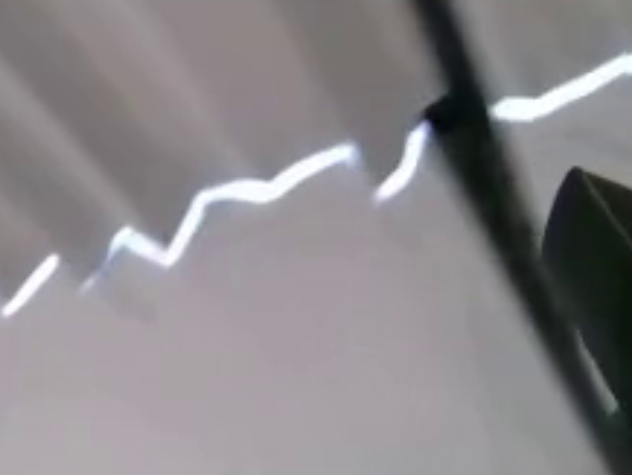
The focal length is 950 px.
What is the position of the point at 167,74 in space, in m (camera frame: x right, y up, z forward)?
(-0.224, 0.242, 1.393)

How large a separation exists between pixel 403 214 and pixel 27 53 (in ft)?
1.951

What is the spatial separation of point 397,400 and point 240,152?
47.9 centimetres

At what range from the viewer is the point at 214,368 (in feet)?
4.646

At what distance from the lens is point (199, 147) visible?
1.510 metres

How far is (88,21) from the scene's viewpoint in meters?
1.301

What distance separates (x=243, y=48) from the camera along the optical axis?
1.369 metres

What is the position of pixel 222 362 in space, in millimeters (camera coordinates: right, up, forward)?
(-144, -184, 1416)

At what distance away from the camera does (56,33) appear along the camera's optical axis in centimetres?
130.0

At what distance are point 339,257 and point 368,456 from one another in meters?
0.319

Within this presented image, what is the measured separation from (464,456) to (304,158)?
55.3 centimetres

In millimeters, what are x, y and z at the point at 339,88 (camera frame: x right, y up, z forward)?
(24, 218, 1427)

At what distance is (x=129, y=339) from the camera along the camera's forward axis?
4.943 ft

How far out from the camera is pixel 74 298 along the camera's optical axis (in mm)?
1609

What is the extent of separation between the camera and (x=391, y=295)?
4.530ft

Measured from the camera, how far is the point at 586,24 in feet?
4.657
